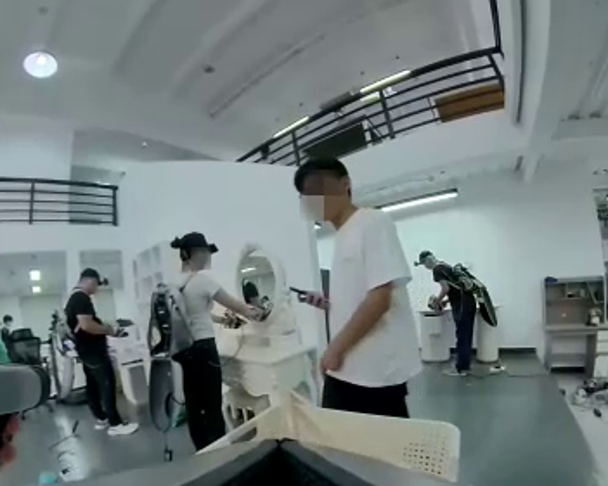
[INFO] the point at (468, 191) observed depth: 144.2 in
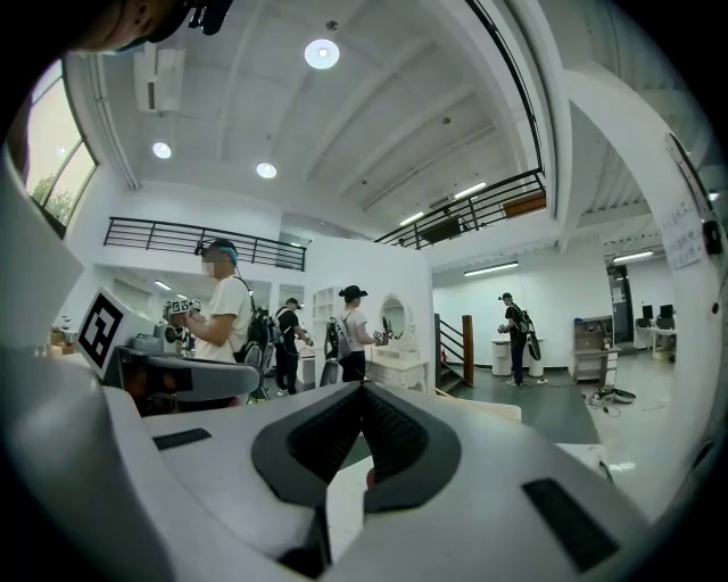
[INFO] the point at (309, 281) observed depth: 177.1 in
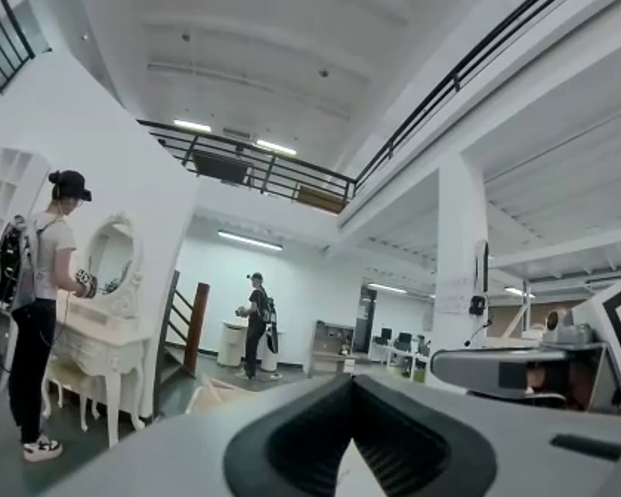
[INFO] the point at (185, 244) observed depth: 169.3 in
